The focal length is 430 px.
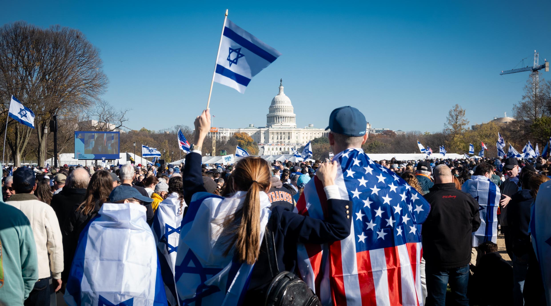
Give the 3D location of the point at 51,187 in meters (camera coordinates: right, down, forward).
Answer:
(-4.39, 0.69, 8.41)

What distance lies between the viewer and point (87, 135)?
23.4 metres

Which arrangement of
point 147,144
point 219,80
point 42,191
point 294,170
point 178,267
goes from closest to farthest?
1. point 178,267
2. point 219,80
3. point 42,191
4. point 294,170
5. point 147,144

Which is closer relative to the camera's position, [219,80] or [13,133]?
[219,80]

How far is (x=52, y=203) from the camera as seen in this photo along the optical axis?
16.5 feet

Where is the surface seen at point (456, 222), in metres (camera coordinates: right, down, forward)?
(1.65, 0.63, 3.91)

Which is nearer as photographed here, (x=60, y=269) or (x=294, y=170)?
(x=60, y=269)

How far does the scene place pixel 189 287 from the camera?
2.22 metres

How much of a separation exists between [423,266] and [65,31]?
106ft

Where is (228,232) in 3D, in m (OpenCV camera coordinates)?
(-0.23, 0.39, 2.11)

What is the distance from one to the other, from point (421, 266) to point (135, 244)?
9.18 ft

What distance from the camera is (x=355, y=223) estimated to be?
223 cm

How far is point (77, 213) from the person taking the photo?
13.0 feet

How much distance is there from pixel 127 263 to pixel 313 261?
47.4 inches

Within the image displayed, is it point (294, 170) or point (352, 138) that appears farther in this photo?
point (294, 170)

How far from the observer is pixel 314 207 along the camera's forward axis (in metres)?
2.27

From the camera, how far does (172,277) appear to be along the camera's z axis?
3.75 meters

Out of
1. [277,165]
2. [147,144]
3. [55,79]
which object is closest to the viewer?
[277,165]

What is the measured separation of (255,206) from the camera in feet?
6.75

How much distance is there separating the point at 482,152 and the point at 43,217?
88.3 feet

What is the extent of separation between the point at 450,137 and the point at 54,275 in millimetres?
62085

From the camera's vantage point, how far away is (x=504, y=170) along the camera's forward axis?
12.8 meters

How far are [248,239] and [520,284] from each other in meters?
3.87
